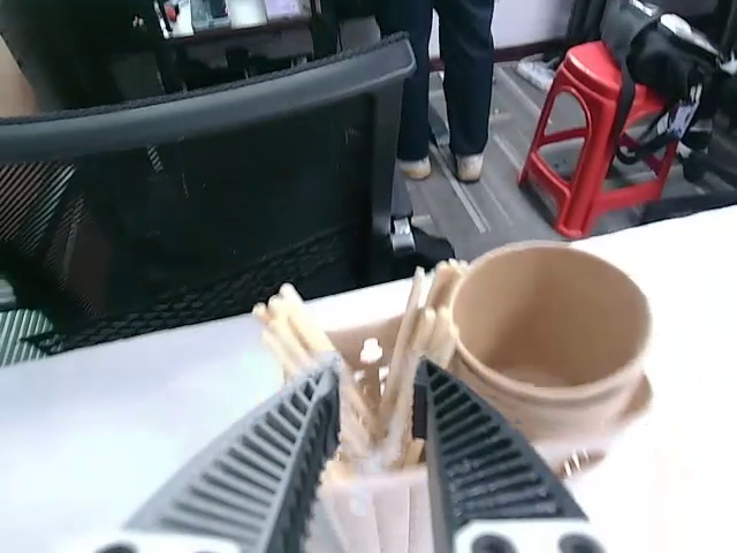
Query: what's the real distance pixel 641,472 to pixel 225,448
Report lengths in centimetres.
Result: 30.6
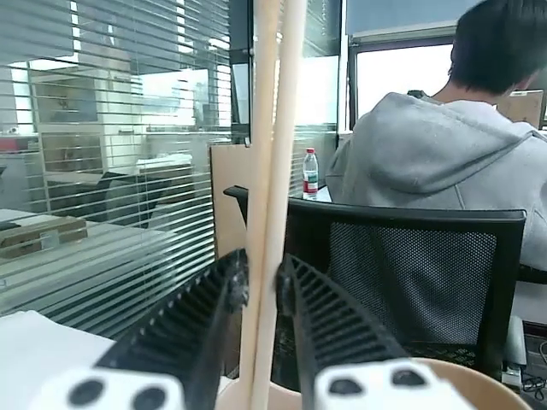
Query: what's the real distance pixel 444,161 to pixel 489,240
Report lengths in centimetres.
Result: 16.3
